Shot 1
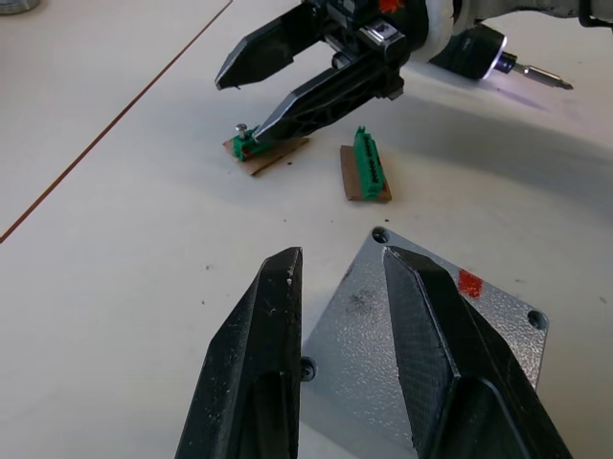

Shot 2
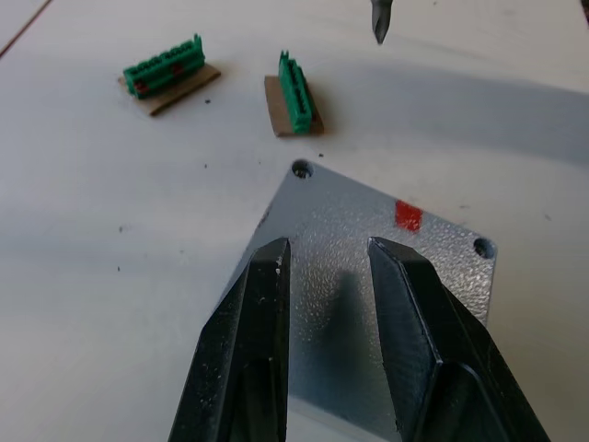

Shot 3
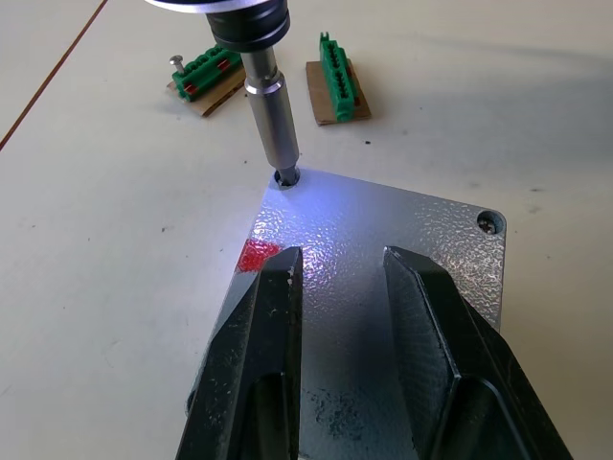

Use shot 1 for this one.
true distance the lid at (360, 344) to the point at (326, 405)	0.9 inches
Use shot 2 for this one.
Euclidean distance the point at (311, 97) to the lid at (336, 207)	4.3 inches
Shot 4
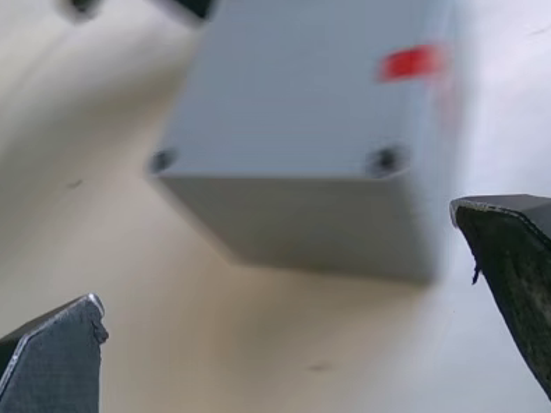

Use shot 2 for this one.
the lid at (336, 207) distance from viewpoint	4.5 inches
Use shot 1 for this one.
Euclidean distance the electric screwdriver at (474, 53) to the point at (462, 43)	0.5 inches
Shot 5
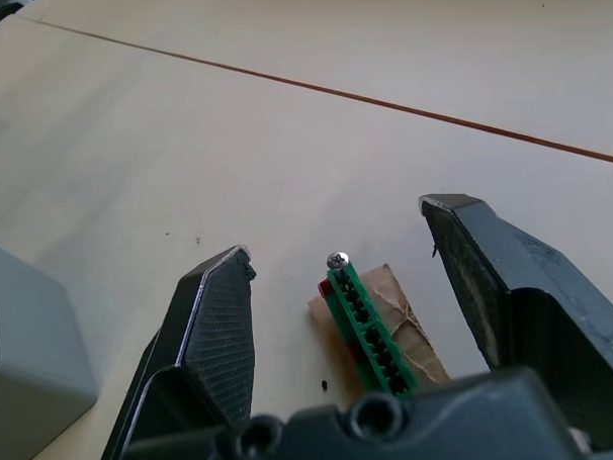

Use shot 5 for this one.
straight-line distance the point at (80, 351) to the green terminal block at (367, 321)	5.0 inches
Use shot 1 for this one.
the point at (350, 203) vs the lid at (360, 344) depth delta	3.8 inches
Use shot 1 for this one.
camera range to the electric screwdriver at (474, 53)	11.7 inches
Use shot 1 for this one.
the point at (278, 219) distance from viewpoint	8.3 inches
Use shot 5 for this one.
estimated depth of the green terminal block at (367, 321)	4.8 inches
